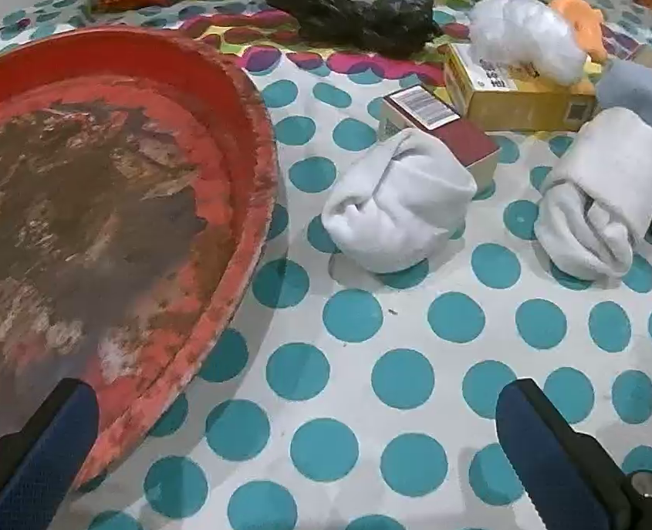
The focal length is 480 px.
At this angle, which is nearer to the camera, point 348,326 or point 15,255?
point 348,326

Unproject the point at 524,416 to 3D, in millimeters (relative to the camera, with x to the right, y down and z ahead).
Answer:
(44, 34, 95)

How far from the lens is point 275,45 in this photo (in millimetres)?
307

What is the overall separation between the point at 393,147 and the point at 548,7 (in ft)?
0.479

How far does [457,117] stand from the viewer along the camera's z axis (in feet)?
0.722

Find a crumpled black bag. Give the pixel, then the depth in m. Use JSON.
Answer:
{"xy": [362, 12], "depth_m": 0.281}

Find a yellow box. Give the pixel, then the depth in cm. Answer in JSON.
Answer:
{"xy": [516, 89], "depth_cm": 23.3}

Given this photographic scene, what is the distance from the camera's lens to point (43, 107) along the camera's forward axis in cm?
28.4

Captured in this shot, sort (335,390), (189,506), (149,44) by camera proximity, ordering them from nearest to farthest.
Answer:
(189,506) < (335,390) < (149,44)

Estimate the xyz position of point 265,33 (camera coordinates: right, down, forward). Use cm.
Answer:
(-4.3, -17.1, 32.0)

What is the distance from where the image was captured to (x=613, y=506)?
2.42 inches

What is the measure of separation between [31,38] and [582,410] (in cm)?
44.8

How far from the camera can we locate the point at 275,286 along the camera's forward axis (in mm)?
203

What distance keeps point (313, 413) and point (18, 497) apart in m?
0.119

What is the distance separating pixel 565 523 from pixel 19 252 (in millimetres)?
257

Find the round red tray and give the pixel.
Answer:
[246, 201]

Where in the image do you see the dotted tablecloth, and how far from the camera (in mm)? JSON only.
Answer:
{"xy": [377, 479], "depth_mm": 157}

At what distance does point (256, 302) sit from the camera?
7.82 inches

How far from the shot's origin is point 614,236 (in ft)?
0.582

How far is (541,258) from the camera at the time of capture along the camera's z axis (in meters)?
0.208

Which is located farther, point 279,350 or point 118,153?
point 118,153
